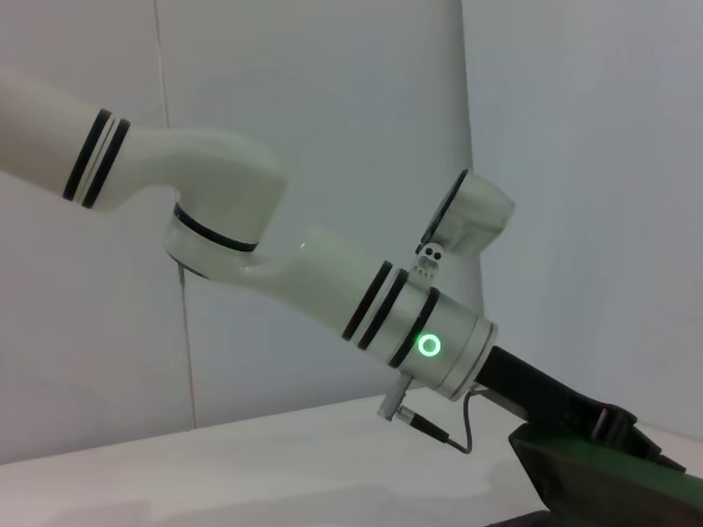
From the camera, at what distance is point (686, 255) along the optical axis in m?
0.62

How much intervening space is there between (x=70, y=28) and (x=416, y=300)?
0.47 meters

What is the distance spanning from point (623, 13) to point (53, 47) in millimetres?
517

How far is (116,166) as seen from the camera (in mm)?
396

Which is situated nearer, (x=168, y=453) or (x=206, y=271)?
(x=206, y=271)

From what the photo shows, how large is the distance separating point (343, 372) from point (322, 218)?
0.19 meters

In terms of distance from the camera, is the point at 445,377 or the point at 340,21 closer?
the point at 445,377

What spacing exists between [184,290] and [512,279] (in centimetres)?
36.9

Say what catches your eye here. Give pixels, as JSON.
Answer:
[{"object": "case", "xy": [617, 488]}]

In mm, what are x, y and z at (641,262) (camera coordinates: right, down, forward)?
(263, -1, 668)

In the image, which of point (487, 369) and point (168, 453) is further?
point (168, 453)

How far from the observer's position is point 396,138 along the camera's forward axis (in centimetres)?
85.8

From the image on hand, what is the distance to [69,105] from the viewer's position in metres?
0.39

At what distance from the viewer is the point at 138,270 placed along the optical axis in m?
0.74

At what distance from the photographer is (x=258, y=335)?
80.9 centimetres

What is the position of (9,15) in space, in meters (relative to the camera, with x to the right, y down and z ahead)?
(-0.310, -0.226, 0.670)

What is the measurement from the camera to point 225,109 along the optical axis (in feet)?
2.50

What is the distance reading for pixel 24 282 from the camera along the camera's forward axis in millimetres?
693
